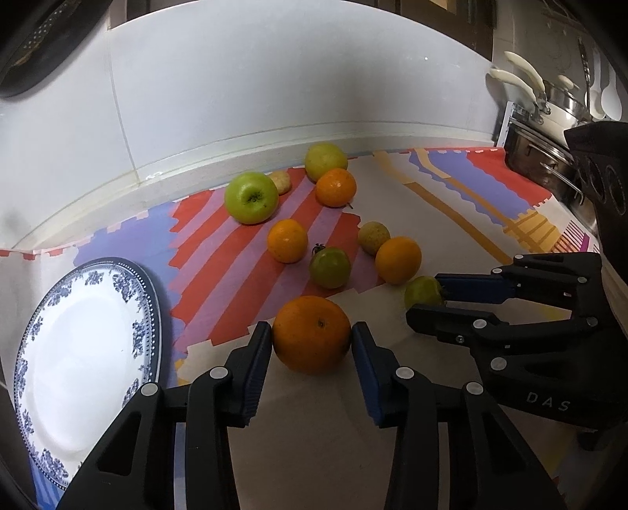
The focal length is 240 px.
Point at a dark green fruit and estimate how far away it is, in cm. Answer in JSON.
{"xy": [330, 267], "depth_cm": 15.7}
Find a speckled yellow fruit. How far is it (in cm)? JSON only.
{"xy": [374, 237], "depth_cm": 17.9}
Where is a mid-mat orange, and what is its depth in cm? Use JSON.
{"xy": [287, 240], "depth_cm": 17.1}
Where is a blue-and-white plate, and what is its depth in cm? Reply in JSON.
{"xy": [145, 302], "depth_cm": 14.2}
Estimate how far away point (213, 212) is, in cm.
23.7
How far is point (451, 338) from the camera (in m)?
0.103
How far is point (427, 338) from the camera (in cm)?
13.8
